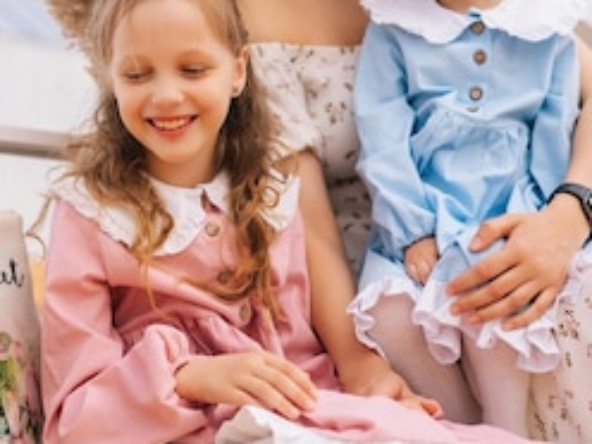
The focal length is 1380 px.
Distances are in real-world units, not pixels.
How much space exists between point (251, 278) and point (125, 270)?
0.17m

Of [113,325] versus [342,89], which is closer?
[113,325]

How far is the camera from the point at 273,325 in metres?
1.81

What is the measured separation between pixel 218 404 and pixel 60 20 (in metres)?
0.74

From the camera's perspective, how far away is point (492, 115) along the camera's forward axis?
6.49ft

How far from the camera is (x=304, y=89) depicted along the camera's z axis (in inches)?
81.9

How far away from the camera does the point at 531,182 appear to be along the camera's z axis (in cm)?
198

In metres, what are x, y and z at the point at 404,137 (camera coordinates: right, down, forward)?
(0.15, -0.12, 1.96)

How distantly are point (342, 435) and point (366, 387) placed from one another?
258mm

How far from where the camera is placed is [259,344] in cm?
178

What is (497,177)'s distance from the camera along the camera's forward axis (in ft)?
6.43

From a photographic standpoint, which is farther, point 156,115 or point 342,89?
point 342,89

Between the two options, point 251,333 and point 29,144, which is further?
point 29,144

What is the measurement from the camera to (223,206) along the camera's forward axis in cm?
180

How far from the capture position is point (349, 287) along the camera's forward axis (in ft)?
6.20

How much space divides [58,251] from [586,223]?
27.6 inches

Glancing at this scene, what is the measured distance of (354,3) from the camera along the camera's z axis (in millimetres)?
2195

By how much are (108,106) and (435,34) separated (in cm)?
50

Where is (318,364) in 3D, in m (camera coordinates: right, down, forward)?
(0.03, 0.19, 1.83)

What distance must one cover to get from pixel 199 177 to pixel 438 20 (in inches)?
18.1

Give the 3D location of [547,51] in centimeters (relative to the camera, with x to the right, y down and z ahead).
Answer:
(37, -25, 203)
